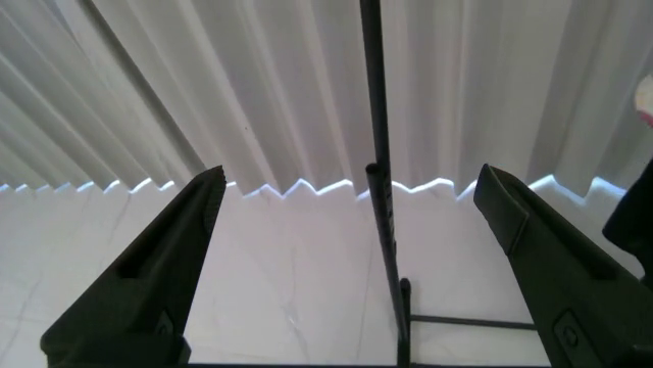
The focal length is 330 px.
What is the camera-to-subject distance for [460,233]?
1.223 metres

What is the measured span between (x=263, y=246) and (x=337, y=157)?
478mm

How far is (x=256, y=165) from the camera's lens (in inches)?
59.04

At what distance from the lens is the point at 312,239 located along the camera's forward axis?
134.6cm

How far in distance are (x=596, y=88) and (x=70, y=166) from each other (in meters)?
2.337

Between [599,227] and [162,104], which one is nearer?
[599,227]

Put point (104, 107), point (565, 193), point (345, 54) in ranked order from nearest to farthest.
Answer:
point (345, 54), point (565, 193), point (104, 107)

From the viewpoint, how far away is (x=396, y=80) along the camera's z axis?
107.7cm

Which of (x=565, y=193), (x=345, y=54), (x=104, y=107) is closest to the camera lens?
(x=345, y=54)

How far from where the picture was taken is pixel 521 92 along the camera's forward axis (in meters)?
1.014

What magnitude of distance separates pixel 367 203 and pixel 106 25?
46.44 inches

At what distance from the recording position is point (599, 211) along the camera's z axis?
1.166m

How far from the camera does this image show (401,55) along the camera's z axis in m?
1.010

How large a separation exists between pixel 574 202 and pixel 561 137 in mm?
271

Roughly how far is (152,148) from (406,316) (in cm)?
133.0

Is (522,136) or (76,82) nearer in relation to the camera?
(522,136)

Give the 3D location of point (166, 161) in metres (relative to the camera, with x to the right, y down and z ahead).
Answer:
(-0.751, -0.120, 1.586)

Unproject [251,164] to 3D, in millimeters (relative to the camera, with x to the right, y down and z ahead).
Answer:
(-323, -99, 1499)

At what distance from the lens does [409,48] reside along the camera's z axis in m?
0.987

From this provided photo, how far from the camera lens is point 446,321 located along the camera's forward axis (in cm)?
102.5

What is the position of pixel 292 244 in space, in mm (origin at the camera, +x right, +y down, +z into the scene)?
(-125, 240, 1354)

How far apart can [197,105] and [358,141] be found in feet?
2.112
